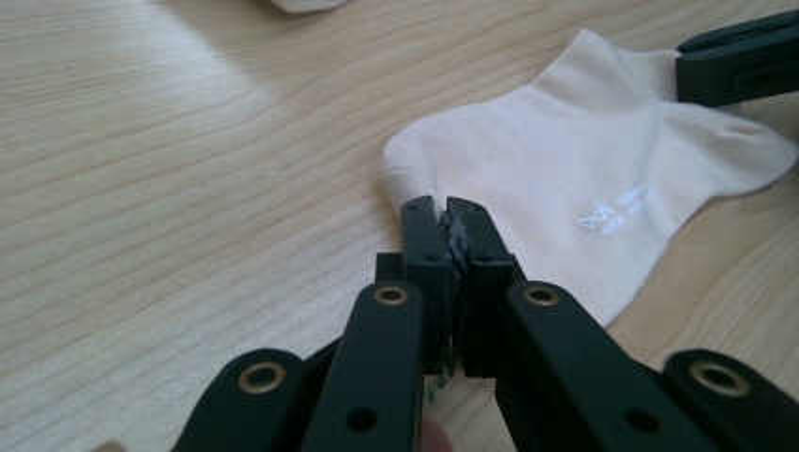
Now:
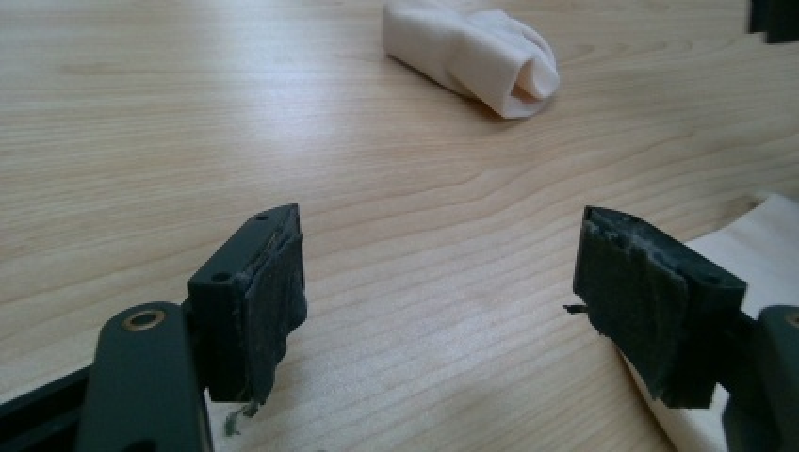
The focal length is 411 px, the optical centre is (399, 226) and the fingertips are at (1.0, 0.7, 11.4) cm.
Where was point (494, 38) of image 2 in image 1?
out of view
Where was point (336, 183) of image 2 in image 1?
[35, 128]
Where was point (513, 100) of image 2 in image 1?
out of view
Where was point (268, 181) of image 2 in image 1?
out of view
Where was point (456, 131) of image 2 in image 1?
[229, 38]
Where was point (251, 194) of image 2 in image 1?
out of view
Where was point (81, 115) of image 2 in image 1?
out of view
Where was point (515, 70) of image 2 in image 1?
out of view
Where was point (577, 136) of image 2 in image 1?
[397, 26]
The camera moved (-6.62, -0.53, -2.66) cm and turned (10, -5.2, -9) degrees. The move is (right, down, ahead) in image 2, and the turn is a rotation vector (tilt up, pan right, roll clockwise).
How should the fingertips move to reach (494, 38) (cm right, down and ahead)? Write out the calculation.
Match in image 1: out of view, so can't triangulate
Estimated depth ≈ 18.4 cm
Right of the camera = (x − centre x) × depth ÷ focal length = (494 − 399) × 18.4 ÷ 411 = 4.3 cm
Down from the camera = (y − centre y) × depth ÷ focal length = (38 − 226) × 18.4 ÷ 411 = -8.4 cm
From the fingertips = (right, down, depth) − fingertips = (4.3, -8.4, 18.4) − (1.0, 0.7, 11.4) = (3.3, -9.1, 7.0) cm
Between the fingers? no
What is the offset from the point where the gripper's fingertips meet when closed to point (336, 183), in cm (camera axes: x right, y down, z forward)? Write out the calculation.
Match in image 1: (35, 128)
Lens distortion: small
Corrected for the turn = (35, 128) rotated by (-10, 5.2, 9) degrees = (120, 158)
Shift in x = 120 − 336 = -216 px
Pixels from centre = 120 − 399 = -279 px
Depth = (focal length × move right − pixels from centre × move ahead) ÷ shift = (411 × (-6.62) − (-279) × (-2.66)) ÷ (-216) = (-2720.82 − 742.14) ÷ (-216) = -3462.96 ÷ (-216) = 16.0 cm
Right of the camera = (x − centre x) × depth ÷ focal length = (336 − 399) × 16.0 ÷ 411 = -2.5 cm
Down from the camera = (y − centre y) × depth ÷ focal length = (183 − 226) × 16.0 ÷ 411 = -1.7 cm
From the fingertips = (right, down, depth) − fingertips = (-2.5, -1.7, 16.0) − (1.0, 0.7, 11.4) = (-3.5, -2.4, 4.6) cm
Between the fingers? no
